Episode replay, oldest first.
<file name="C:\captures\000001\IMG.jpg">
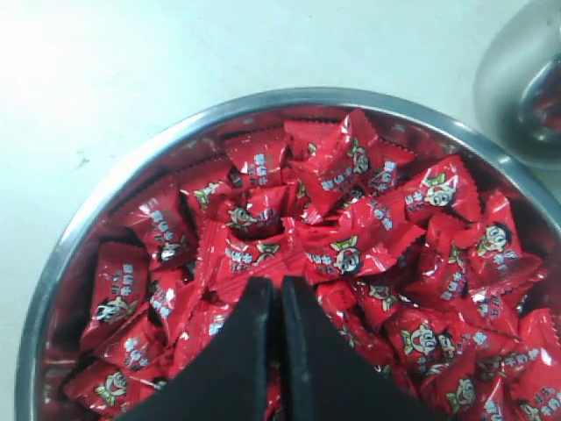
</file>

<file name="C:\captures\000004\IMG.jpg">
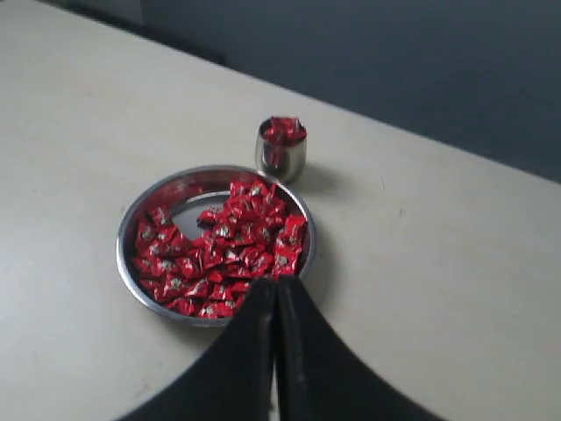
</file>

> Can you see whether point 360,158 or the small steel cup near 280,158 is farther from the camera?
point 360,158
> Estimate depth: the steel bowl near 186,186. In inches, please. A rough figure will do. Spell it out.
twenty-three inches
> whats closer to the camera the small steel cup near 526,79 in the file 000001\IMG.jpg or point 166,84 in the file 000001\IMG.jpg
the small steel cup near 526,79 in the file 000001\IMG.jpg
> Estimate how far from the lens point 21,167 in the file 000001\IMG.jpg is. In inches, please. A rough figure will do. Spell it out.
eight inches
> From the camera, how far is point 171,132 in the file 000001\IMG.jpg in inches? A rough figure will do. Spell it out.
seven inches
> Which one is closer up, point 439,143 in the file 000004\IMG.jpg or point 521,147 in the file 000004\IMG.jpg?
point 439,143 in the file 000004\IMG.jpg
